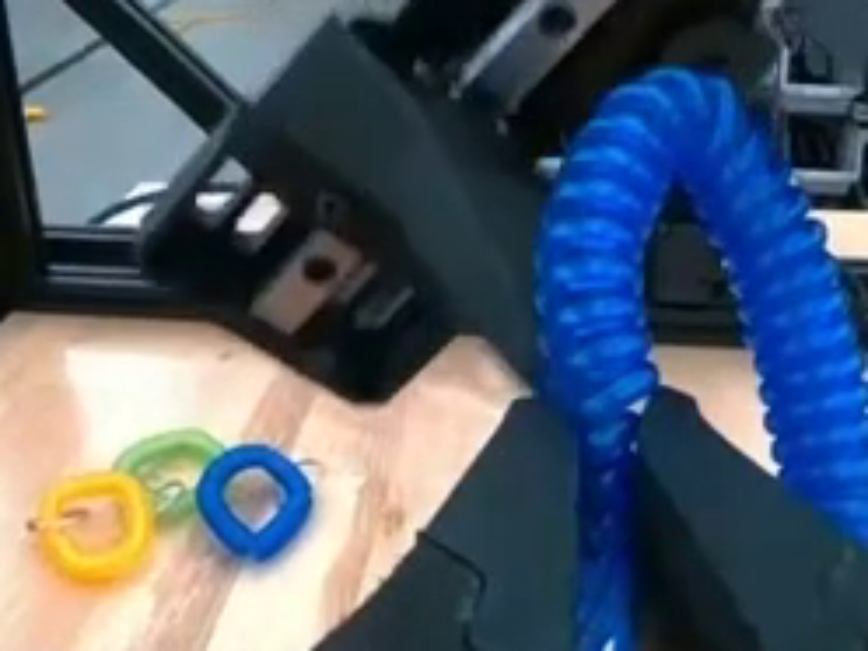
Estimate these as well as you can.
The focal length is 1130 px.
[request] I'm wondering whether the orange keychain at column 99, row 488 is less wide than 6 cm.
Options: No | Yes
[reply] Yes
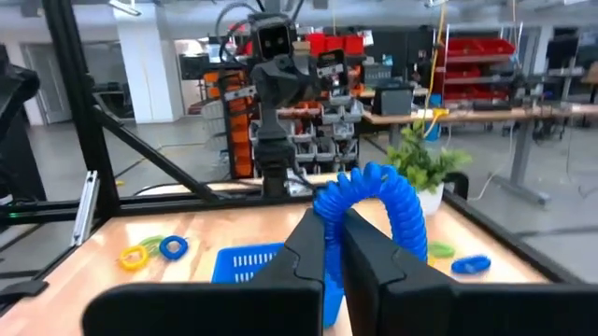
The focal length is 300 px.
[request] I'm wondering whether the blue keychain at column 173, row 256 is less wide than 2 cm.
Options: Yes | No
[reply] No
